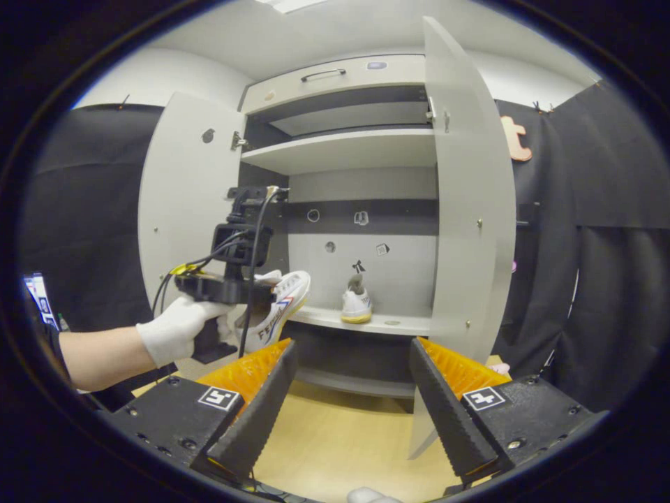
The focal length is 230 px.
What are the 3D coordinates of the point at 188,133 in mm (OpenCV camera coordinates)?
(-315, -280, 330)

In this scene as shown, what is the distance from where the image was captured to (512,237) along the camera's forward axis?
11.9cm

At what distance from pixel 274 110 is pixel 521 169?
3.195 feet

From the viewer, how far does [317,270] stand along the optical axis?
77.1 cm

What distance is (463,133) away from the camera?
0.178 metres

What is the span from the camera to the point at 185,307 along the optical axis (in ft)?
0.670

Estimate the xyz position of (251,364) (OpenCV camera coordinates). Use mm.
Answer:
(-50, 73, 108)

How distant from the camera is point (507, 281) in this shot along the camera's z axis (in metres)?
0.125

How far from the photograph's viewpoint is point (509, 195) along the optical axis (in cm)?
11.5

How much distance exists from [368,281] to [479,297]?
0.556 m

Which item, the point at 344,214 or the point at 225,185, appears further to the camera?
the point at 344,214

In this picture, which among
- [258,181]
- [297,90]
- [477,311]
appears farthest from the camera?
[258,181]

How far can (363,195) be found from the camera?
68.6 centimetres

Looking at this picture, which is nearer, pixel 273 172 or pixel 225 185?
pixel 225 185

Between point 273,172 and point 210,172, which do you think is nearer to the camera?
point 210,172

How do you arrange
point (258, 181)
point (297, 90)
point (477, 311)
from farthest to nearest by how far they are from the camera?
point (258, 181), point (297, 90), point (477, 311)

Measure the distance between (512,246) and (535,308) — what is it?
0.990 m

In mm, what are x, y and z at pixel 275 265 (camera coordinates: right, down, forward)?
(-198, 50, 721)

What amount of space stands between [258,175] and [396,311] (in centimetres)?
60.1

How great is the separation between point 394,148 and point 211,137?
0.434 metres

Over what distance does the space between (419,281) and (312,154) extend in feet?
1.699

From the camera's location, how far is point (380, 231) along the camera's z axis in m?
0.680

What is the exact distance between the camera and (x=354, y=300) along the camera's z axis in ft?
1.551
